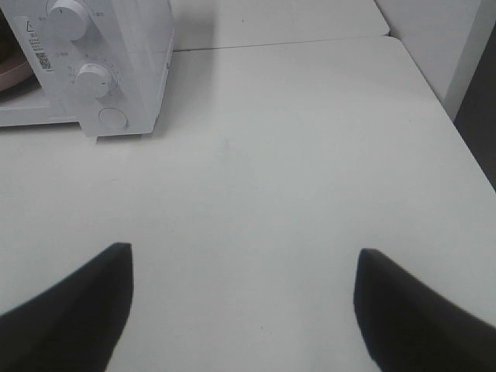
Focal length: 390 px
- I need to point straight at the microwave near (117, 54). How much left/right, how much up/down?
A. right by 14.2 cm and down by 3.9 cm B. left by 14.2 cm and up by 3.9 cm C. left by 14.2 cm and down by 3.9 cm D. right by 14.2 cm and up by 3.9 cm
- B
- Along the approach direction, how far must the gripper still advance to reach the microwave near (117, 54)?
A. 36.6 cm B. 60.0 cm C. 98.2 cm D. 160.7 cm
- A
